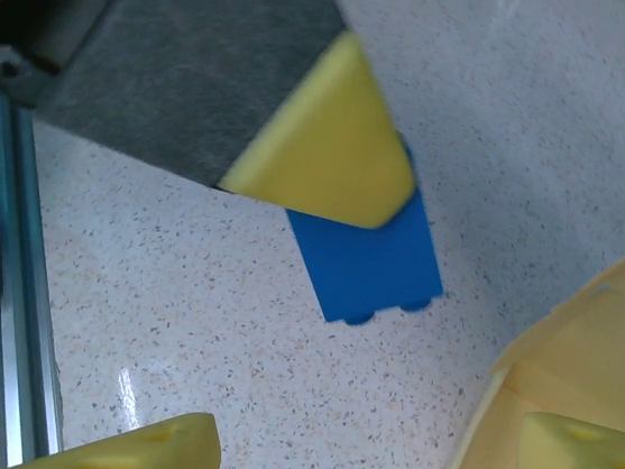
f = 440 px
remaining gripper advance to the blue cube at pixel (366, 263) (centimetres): 3
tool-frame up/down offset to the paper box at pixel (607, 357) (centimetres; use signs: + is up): -6
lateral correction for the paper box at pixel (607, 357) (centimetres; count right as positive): +12
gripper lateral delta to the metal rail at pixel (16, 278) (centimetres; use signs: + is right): -26
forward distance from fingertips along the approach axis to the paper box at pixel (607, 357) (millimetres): 108
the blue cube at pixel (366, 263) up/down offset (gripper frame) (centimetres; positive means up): +3
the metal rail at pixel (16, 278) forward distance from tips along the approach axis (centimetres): 23
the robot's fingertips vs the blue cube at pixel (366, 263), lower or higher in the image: lower
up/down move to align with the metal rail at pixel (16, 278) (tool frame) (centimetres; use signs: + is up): -8
